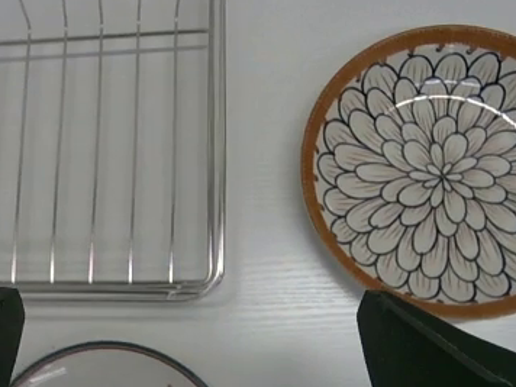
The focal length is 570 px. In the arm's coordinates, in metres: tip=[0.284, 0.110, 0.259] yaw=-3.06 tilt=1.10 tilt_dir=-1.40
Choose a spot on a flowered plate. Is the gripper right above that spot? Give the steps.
Flowered plate: at (460, 165)
Where the gripper would land: (255, 338)
Error right in the picture ≈ 0.150 m
Error up in the picture ≈ 0.116 m
Picture right, in the arm's axes = (cos(yaw), sin(yaw)) = (cos(-3.06), sin(-3.06)) = (-0.997, -0.082)
Picture up, in the arm's axes = (-sin(yaw), cos(yaw)) = (0.082, -0.997)
Move = error right * picture right + error up * picture up = 0.150 * (-0.997, -0.082) + 0.116 * (0.082, -0.997) = (-0.140, -0.128) m
New position = tip + move = (0.284, 0.110) + (-0.140, -0.128) = (0.144, -0.018) m
Length of the move = sqrt((-0.140)^2 + (-0.128)^2) = 0.190 m
Lined up (within 0.02 m)? 0.190 >= 0.02, so no
